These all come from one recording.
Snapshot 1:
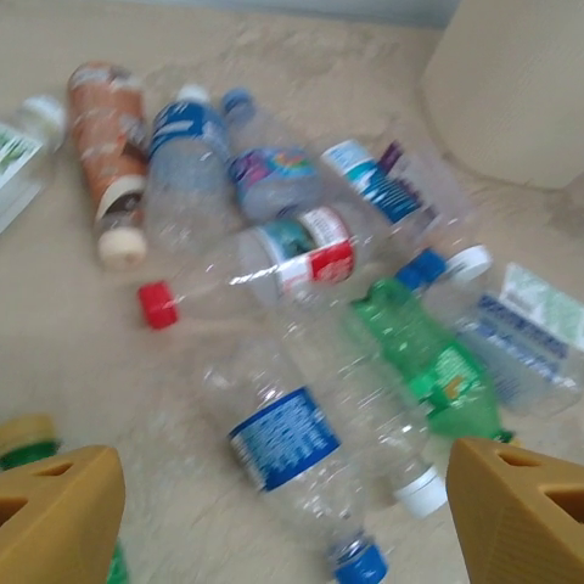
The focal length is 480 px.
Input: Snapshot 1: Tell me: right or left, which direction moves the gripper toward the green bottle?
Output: left
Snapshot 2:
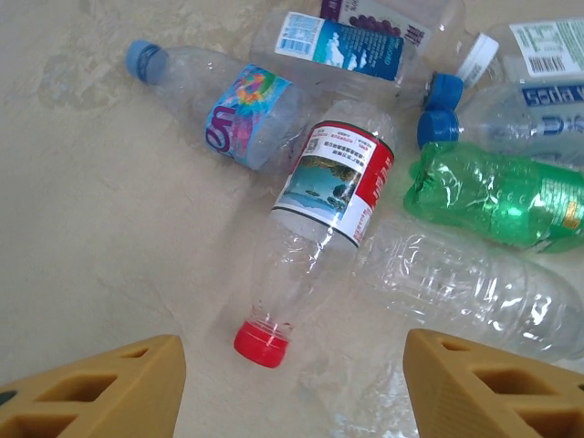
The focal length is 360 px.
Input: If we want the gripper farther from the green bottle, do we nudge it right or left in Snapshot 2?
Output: left
